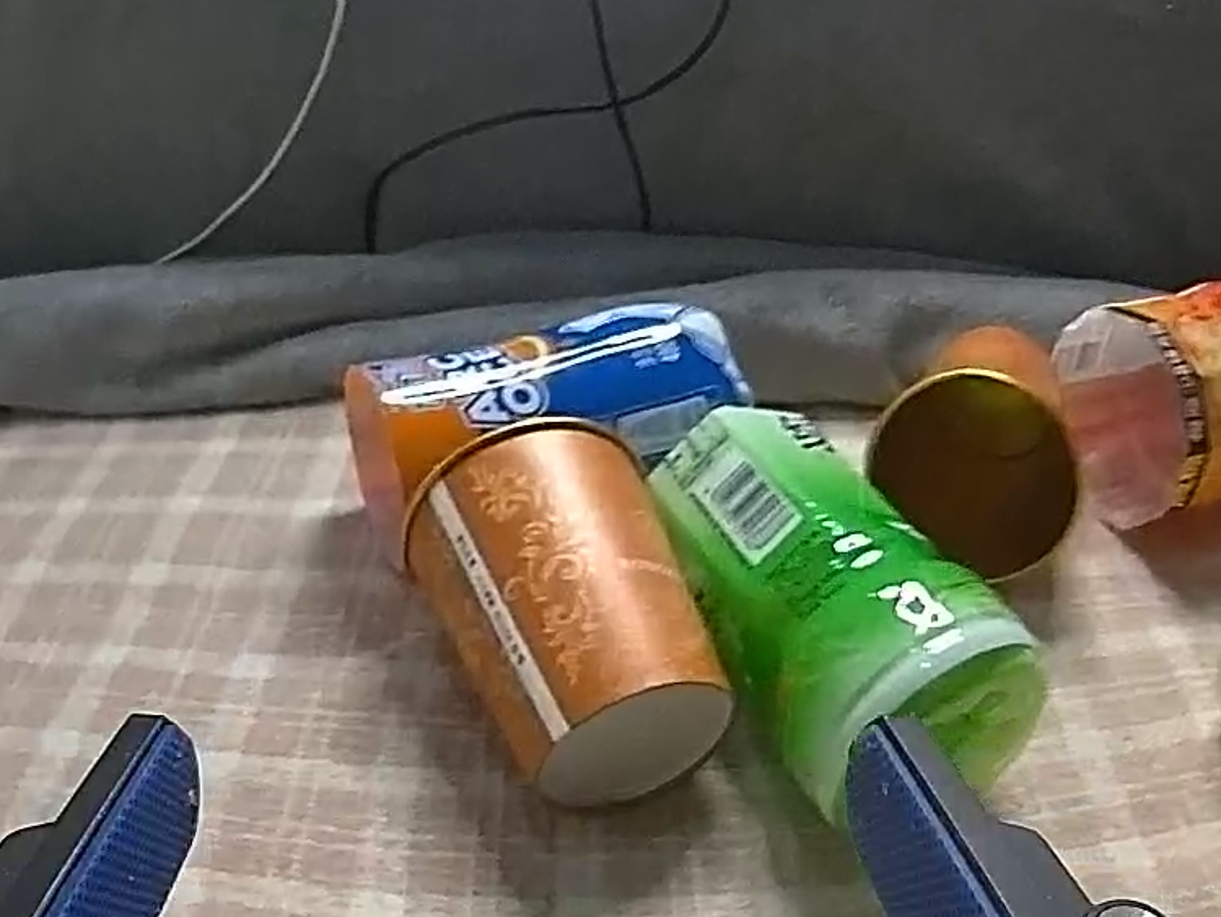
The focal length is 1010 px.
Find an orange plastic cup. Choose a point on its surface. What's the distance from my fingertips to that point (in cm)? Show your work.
Where the fingertips would meet: at (521, 721), depth ~ 13.1 cm
Orange plastic cup: at (538, 548), depth ~ 24.1 cm
Forward = object depth - fingertip depth = 24.1 - 13.1 = 11.0 cm
Right of the fingertips ~ 0.4 cm
Down from the fingertips ~ -1.4 cm
Total distance = sqrt(forward**2 + right**2 + down**2) = sqrt(11.0**2 + 0.4**2 + (-1.4)**2) = 11.1 cm
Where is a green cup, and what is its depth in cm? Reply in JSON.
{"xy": [835, 614], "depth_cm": 22.1}
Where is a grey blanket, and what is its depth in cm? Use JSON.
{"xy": [827, 328], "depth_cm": 37.8}
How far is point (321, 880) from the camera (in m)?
0.225
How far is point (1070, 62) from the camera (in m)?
0.357
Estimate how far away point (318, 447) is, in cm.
37.8
